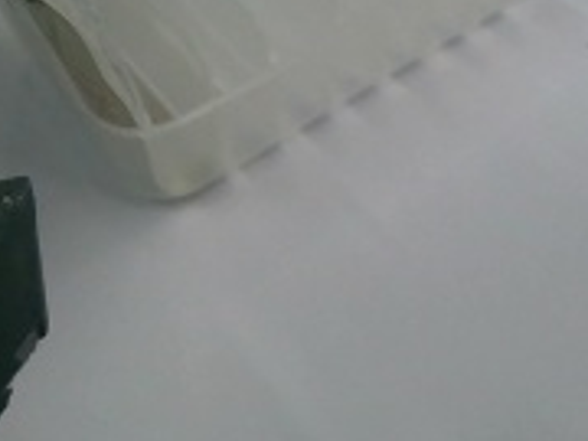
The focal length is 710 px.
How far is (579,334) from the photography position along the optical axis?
230 mm

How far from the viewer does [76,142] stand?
28.6 cm

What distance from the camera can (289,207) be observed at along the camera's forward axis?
0.262 m

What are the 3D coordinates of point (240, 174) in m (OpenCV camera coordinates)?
(-0.020, -0.018, 0.271)

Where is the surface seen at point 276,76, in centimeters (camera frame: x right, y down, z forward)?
(-0.6, -4.9, 23.7)

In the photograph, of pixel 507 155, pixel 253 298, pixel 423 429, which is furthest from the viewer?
pixel 507 155

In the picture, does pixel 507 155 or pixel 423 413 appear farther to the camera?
pixel 507 155

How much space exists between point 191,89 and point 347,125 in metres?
0.067

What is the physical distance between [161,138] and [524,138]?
14.1cm

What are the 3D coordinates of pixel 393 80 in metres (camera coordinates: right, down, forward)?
(0.042, -0.059, 0.294)

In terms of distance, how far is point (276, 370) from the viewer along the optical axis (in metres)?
0.228

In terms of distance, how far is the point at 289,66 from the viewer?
0.779 feet

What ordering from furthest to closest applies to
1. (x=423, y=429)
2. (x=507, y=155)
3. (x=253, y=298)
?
(x=507, y=155) → (x=253, y=298) → (x=423, y=429)

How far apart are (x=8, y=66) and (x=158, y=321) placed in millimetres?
149

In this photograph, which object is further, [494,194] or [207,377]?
[494,194]

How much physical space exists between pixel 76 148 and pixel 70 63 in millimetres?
88

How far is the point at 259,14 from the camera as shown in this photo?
0.315 meters

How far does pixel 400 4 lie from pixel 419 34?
2.7cm

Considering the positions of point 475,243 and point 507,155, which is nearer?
point 475,243

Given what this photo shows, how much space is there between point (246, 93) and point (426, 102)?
0.294 feet

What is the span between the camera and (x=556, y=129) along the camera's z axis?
27.6 centimetres

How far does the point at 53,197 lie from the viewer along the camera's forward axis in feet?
0.890

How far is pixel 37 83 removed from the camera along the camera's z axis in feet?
1.003
